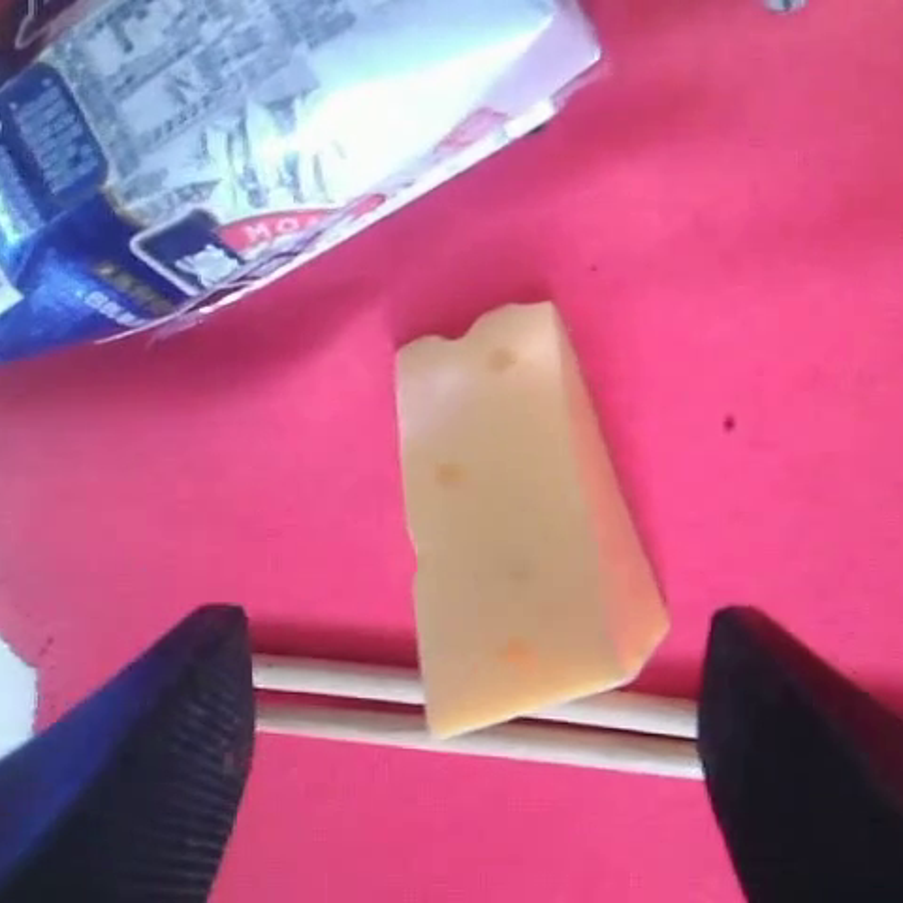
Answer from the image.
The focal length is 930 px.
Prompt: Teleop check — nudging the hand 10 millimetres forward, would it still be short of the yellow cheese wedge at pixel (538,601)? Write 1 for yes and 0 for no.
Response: 1

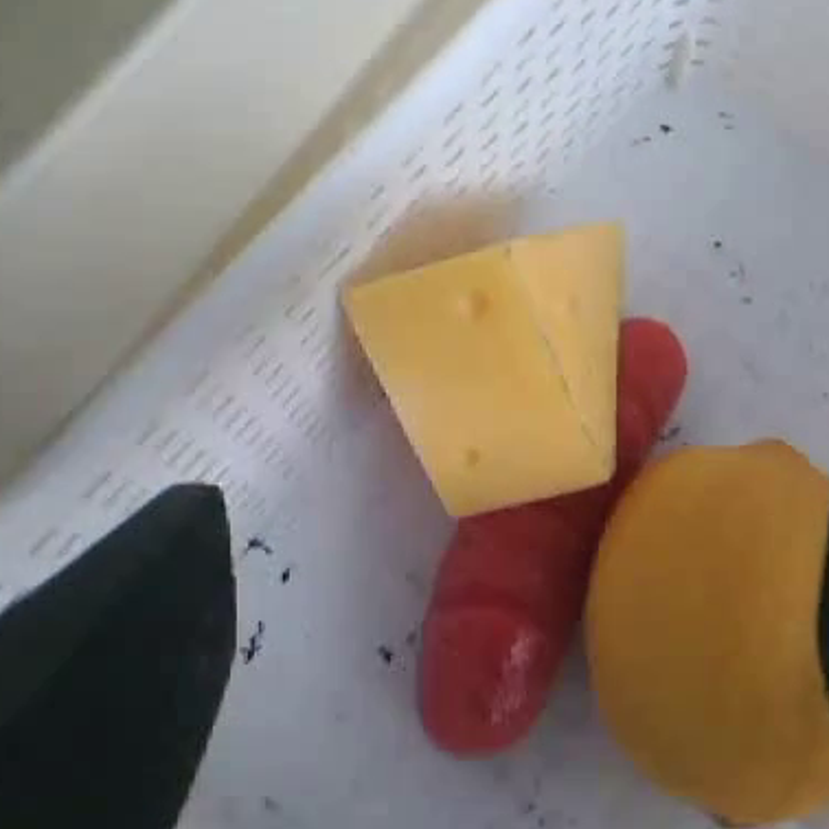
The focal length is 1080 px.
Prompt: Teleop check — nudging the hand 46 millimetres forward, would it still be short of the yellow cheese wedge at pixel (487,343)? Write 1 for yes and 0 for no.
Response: 1

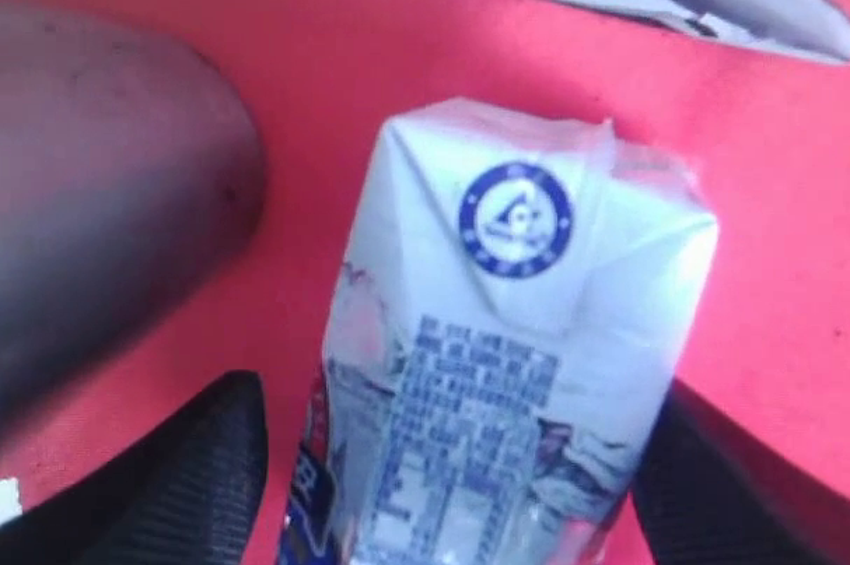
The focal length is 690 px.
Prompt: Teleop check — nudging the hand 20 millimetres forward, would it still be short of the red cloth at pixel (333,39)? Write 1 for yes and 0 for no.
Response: 1

